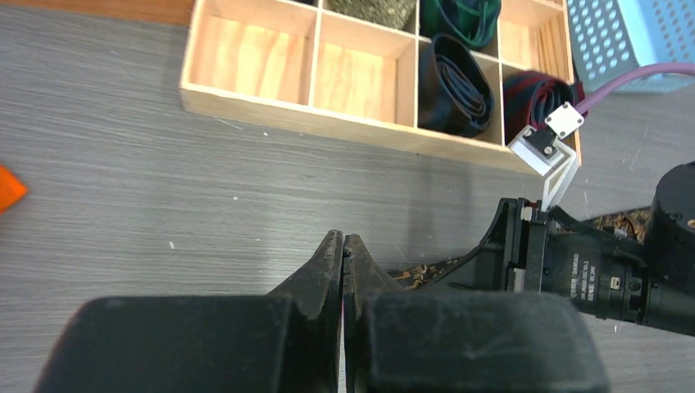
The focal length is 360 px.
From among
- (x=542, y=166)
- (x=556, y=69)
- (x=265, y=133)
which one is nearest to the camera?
(x=542, y=166)

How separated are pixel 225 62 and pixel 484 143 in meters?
0.282

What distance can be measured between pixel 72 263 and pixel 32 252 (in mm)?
30

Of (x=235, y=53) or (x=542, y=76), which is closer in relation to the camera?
(x=235, y=53)

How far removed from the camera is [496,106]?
39.8 cm

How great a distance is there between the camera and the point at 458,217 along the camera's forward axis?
407mm

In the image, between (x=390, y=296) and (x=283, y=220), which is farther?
(x=283, y=220)

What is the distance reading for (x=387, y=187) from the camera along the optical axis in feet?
1.272

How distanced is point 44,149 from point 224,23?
0.665 feet

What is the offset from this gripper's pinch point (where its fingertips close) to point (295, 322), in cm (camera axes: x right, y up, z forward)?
(-0.4, 0.3, -10.8)

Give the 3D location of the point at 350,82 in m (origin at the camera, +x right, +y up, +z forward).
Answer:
(0.004, 0.130, 0.396)

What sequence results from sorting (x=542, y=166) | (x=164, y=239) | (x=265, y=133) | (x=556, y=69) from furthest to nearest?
1. (x=556, y=69)
2. (x=265, y=133)
3. (x=164, y=239)
4. (x=542, y=166)

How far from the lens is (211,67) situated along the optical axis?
0.353 meters

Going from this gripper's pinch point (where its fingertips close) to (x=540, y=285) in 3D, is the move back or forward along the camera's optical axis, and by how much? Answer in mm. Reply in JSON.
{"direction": "forward", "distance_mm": 89}

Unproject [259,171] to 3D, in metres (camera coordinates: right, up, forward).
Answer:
(-0.087, 0.027, 0.350)

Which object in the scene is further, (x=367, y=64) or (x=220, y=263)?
(x=367, y=64)

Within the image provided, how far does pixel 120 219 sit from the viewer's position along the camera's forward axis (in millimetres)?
306

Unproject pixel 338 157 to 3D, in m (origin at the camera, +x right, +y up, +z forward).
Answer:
(-0.010, 0.044, 0.378)

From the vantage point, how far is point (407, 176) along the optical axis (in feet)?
1.306

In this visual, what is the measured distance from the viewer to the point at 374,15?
1.209ft

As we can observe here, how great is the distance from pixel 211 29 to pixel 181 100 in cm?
8.1

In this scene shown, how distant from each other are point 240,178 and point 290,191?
0.164ft

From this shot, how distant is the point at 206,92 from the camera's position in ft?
0.984

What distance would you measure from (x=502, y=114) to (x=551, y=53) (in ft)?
0.547

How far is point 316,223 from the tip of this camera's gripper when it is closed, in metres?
0.209

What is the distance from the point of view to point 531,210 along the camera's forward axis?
9.46 inches

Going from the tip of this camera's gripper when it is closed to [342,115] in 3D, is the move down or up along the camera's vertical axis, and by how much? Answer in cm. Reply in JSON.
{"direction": "up", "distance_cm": 9.6}
